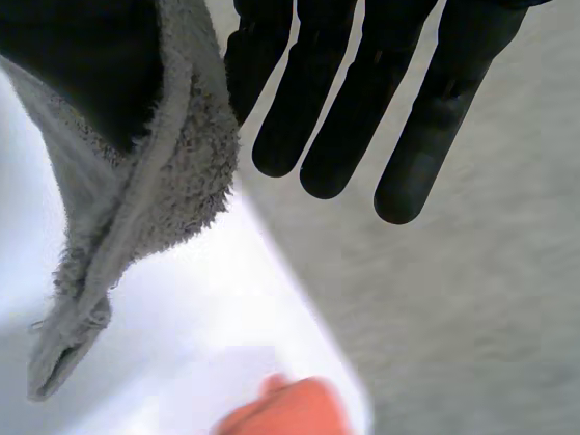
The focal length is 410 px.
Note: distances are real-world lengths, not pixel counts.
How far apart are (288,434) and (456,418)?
1.220ft

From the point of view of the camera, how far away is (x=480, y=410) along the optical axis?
2.085ft

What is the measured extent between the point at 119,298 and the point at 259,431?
182 millimetres

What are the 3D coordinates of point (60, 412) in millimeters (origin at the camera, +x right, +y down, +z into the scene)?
(-170, 145, 296)

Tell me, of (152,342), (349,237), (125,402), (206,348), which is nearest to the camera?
(125,402)

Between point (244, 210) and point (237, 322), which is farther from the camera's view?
point (244, 210)

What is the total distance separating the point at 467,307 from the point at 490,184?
18.4 cm

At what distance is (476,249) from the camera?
1.977ft

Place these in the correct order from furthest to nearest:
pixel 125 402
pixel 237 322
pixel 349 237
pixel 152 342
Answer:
pixel 349 237
pixel 237 322
pixel 152 342
pixel 125 402

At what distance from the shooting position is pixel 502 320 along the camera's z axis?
607mm

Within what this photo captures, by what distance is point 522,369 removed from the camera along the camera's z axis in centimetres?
61.0

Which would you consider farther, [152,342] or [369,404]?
[369,404]

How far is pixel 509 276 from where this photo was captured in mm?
596

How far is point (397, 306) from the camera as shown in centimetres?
64.7

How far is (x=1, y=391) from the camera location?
27.4 centimetres

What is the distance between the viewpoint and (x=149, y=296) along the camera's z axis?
0.44 meters

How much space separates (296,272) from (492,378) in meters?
0.33

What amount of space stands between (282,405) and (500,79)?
1.646 ft

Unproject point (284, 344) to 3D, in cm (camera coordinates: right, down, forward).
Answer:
(-0.9, 19.7, 64.1)

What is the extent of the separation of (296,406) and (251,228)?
319mm

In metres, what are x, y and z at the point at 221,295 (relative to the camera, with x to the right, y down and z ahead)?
(-0.094, 0.106, 0.556)

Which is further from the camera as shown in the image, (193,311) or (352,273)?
(352,273)

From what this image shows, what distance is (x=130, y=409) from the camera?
34.3 cm
